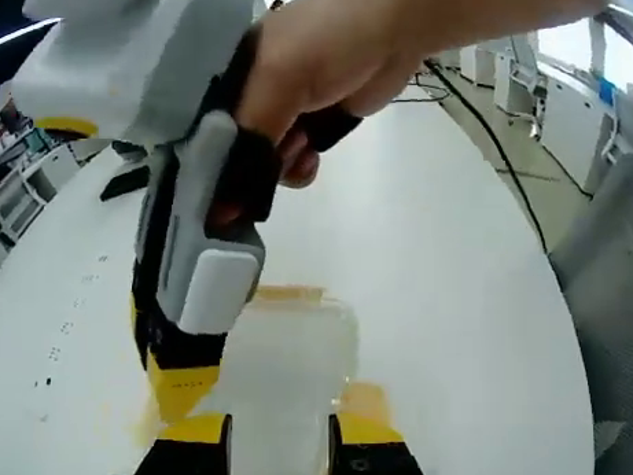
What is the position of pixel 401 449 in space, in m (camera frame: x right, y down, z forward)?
(0.029, 0.065, 0.071)

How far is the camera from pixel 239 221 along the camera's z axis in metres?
0.097

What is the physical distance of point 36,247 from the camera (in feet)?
1.485

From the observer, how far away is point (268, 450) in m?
0.163

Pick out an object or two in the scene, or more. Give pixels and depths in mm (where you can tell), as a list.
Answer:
- white table (452, 284): 251 mm
- yellow latch (290, 295)
- clear plastic container (283, 352)

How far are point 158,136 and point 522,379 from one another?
27.7 centimetres

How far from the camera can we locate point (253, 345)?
0.231 meters

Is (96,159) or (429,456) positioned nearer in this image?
(429,456)

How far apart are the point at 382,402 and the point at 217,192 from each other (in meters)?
0.182

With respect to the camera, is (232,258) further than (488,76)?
No

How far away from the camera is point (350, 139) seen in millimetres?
499

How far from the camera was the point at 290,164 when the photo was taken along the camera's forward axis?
0.122 metres

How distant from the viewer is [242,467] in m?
0.154

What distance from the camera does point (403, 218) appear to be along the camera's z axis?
32.6 cm

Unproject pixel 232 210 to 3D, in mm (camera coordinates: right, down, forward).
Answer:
(-27, -9, 92)

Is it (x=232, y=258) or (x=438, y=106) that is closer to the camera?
(x=232, y=258)

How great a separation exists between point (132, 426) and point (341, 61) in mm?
291

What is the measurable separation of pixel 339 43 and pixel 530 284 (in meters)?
0.283
